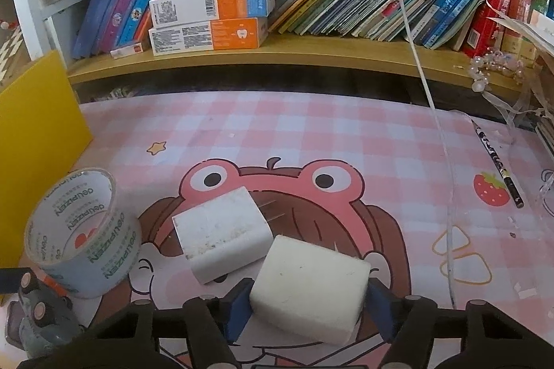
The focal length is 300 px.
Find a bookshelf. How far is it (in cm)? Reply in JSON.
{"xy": [445, 66], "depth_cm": 29.7}
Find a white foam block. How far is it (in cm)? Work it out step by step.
Pixel: (308, 290)
Edges: (259, 273), (361, 307)
Apparent span = √((361 - 259)² + (307 - 273)²) = 108 px
Actual span ≈ 5.2 cm
Depth = focal length · actual span / apparent span = 300 · 5.2 / 108 = 14.4 cm
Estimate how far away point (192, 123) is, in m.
0.27
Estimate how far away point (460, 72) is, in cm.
28.6
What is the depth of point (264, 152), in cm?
24.2
